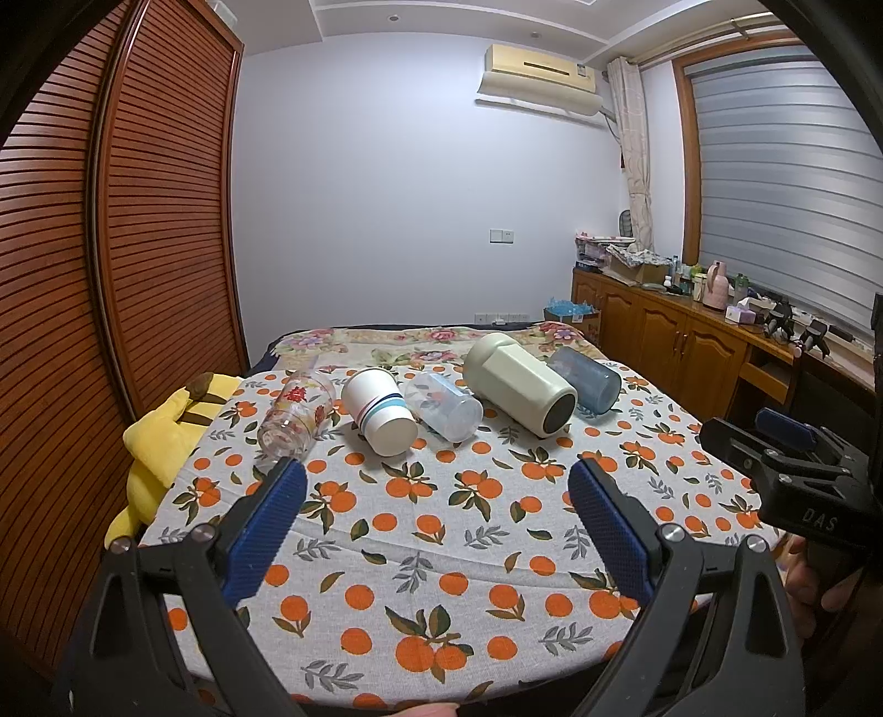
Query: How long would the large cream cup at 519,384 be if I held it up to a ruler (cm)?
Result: approximately 15.0cm
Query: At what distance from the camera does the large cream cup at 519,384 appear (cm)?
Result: approximately 37.8cm
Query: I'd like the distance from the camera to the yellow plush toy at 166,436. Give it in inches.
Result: approximately 17.1in
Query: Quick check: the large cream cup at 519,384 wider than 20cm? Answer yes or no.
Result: no
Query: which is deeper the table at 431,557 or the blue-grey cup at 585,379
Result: the blue-grey cup
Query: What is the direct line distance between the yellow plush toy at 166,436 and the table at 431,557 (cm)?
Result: approximately 50.8cm
